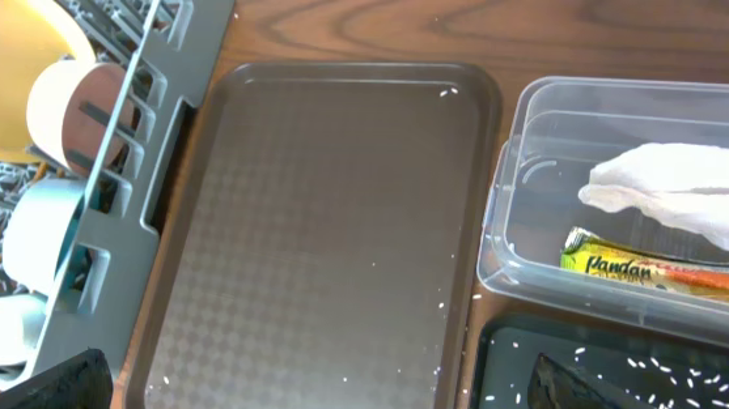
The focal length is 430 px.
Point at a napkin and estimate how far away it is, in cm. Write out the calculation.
Position in the image: (672, 177)
Edges: (657, 221), (682, 144)
Size in pixels = sqrt((682 - 657)^2 + (221 - 144)^2) = 81 px
Real size ≈ 5.6 cm
Distance = focal length * real size / size in pixels = 430 * 5.6 / 81 = 29.7 cm
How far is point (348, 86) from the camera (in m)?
0.438
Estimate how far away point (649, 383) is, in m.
0.297
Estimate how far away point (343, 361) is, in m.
0.368
